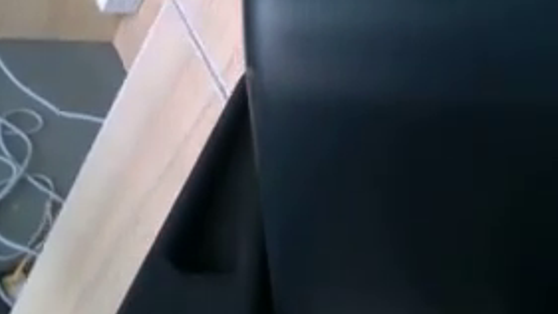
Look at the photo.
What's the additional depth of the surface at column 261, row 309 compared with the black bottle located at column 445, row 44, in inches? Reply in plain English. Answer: That's about 1 inch.
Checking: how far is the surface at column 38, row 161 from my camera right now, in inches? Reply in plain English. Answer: The surface at column 38, row 161 sits about 54 inches away.
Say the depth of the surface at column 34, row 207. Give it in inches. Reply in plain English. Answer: About 52 inches.
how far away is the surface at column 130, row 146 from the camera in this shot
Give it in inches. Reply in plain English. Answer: Somewhere near 22 inches.
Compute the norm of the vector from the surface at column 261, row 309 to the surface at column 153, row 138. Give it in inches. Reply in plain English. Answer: My estimate is 18 inches.
